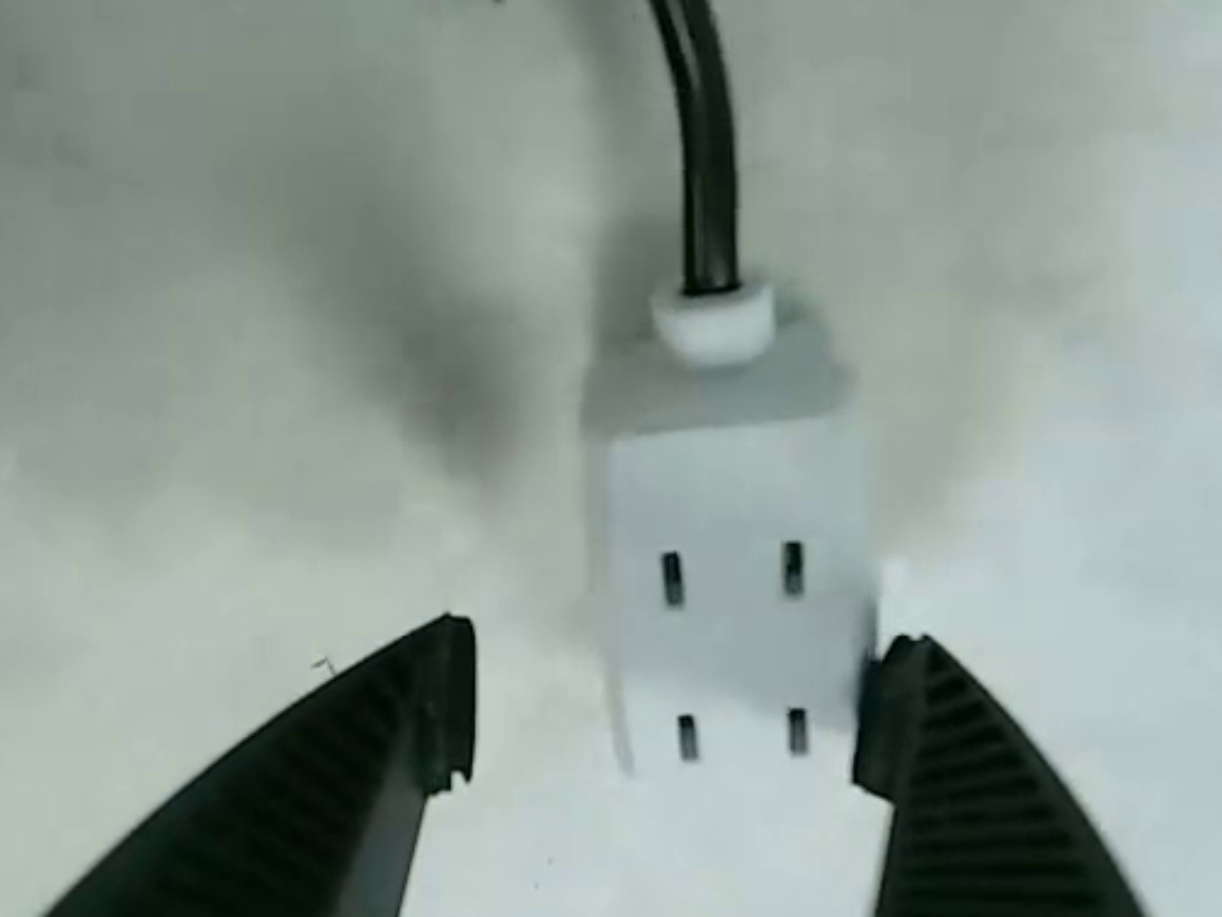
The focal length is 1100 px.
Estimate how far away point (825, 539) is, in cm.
11.3
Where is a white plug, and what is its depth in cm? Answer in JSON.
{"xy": [738, 585], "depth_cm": 11.7}
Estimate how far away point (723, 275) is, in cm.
11.4
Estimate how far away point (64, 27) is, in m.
0.119
